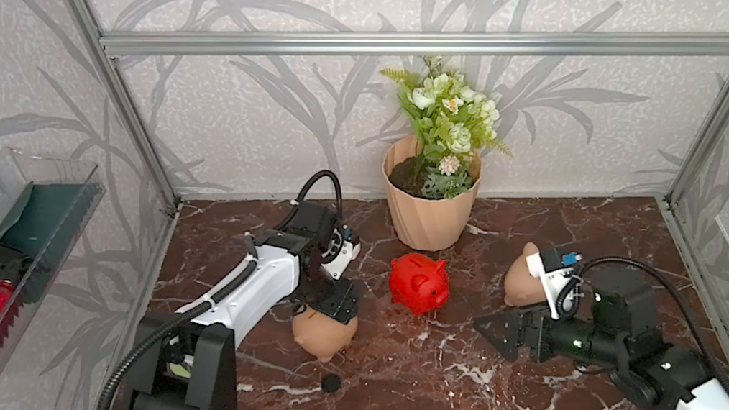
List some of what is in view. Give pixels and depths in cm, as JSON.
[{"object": "red piggy bank", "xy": [418, 283], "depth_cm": 95.6}, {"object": "beige flower pot", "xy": [432, 200], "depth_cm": 97.7}, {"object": "green white artificial plant", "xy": [447, 120], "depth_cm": 93.2}]
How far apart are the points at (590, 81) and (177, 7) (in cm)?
78.5
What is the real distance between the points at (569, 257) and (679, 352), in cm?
16.9
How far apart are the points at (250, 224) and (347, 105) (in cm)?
34.4
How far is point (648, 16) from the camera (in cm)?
95.1
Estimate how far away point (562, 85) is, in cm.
105.6
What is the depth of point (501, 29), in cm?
96.7
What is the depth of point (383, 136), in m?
1.148
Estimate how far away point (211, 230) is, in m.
1.174
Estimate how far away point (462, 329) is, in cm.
101.4
